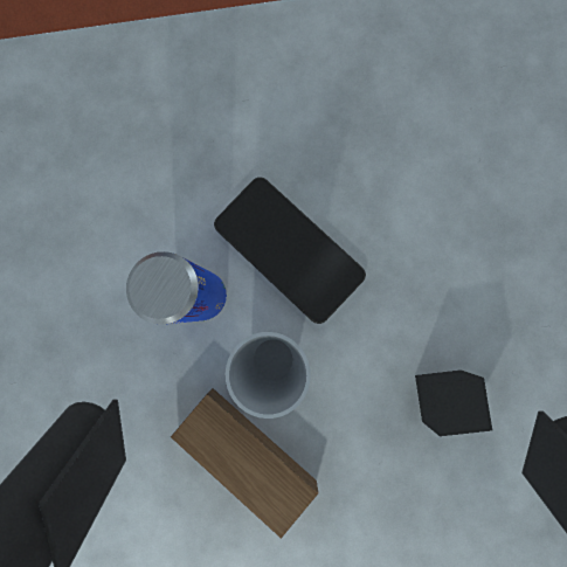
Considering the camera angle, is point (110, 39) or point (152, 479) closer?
point (152, 479)

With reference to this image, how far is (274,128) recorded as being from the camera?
417 mm

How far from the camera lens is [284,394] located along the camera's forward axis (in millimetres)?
332

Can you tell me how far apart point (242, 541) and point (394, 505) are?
0.157 metres

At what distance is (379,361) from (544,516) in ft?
0.708

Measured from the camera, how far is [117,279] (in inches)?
16.04

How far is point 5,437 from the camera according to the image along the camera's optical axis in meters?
0.397

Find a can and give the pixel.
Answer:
(173,290)

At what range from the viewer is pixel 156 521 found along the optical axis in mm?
388

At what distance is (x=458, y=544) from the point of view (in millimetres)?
382

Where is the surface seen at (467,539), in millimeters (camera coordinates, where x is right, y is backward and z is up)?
(181, -383, -252)

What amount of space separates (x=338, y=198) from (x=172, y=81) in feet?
0.746

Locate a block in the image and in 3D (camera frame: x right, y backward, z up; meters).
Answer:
[247, 462], at (-0.034, -0.363, -0.170)

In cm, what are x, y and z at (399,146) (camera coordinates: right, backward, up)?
(12.4, -41.3, 14.7)

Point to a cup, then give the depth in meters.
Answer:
[268, 374], 0.393 meters

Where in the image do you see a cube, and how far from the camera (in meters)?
(454, 402), 0.347 meters

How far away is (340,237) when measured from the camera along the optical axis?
407 mm

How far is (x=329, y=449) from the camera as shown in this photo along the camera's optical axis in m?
0.391

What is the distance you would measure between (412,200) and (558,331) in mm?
198

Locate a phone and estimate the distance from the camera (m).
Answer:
(289, 250), 0.399 m
